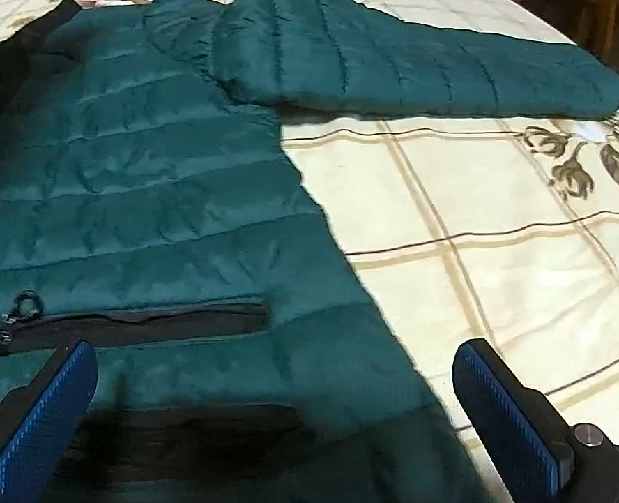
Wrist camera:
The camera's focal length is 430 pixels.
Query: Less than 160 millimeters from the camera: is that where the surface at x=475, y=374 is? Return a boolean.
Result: true
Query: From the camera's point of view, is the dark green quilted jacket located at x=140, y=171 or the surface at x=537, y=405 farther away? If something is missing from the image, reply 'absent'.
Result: the dark green quilted jacket located at x=140, y=171
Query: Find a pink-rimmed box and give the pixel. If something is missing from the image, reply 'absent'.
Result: absent
